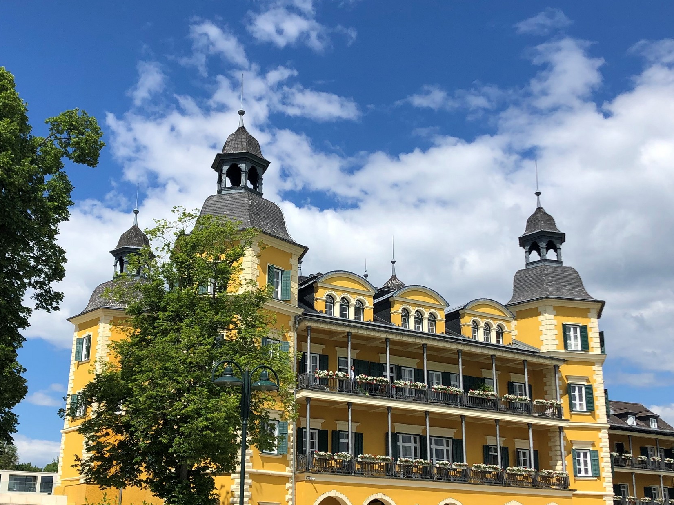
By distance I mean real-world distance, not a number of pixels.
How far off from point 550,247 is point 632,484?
16568mm

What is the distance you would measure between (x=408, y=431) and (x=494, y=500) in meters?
5.59

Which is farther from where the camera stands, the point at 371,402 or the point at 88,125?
the point at 371,402

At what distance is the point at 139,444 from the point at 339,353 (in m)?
16.0

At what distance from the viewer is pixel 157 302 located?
2766 centimetres

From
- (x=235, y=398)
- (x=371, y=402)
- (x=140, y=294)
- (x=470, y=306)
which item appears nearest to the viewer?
(x=235, y=398)

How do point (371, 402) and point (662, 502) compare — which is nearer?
point (371, 402)

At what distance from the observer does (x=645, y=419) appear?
55781 millimetres

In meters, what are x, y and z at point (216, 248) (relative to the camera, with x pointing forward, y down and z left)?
(28.82, -0.13, 4.52)

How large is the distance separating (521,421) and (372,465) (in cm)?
1062

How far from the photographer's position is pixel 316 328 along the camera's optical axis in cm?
3799

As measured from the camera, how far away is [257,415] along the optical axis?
2707 cm

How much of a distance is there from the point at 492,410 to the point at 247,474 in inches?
620

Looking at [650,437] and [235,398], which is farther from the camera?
[650,437]

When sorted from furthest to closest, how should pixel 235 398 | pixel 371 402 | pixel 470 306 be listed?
pixel 470 306, pixel 371 402, pixel 235 398

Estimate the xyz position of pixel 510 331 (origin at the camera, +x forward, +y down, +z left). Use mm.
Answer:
(47572, 4852, -10584)

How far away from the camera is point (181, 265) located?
92.6 ft

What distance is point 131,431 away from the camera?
2607 centimetres

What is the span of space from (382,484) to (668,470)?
2585cm

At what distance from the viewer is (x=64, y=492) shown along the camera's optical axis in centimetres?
4069

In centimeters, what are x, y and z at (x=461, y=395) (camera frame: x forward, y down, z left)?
(4133, 769, -662)

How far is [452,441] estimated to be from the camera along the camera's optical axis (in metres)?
42.1

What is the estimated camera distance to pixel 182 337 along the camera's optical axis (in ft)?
85.9
